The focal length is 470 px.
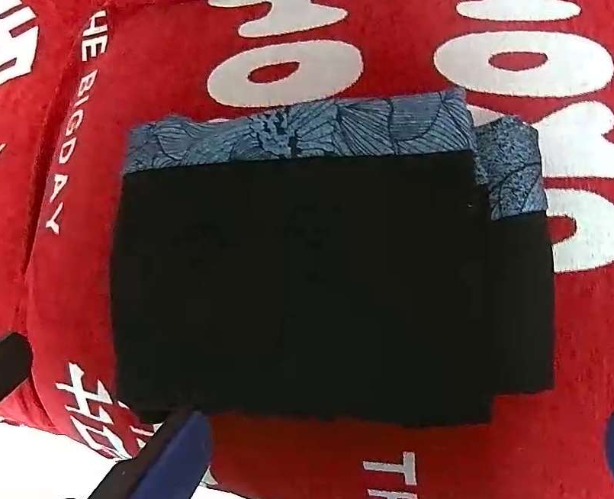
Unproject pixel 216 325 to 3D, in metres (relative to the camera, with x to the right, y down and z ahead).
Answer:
(-0.057, 0.045, 0.282)

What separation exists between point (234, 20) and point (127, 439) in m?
0.40

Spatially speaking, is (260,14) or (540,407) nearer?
(540,407)

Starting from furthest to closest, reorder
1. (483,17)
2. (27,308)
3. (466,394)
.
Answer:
(27,308) > (483,17) > (466,394)

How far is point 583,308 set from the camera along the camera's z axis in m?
0.27

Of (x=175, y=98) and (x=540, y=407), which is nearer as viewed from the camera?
(x=540, y=407)

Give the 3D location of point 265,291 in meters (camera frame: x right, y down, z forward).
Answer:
(-0.024, 0.024, 0.273)

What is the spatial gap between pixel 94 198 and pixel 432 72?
0.33 meters

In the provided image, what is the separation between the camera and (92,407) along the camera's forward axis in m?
0.42

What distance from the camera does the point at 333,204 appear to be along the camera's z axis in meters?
0.26

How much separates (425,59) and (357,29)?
0.216 ft

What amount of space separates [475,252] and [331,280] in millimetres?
81

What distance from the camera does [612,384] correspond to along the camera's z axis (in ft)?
0.84

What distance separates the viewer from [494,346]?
0.24 meters

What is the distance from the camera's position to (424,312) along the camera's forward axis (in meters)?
0.24

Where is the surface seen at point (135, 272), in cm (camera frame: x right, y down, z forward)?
(-11.7, 1.4, 30.1)

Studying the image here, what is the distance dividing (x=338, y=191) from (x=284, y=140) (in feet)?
0.15

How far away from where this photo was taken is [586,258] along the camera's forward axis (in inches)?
10.68

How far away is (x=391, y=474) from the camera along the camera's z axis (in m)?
0.32

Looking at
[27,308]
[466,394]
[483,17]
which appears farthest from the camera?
[27,308]

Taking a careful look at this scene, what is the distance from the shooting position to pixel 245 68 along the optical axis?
38.5 cm

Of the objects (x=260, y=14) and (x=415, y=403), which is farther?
(x=260, y=14)

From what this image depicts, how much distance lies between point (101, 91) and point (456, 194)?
0.41 meters
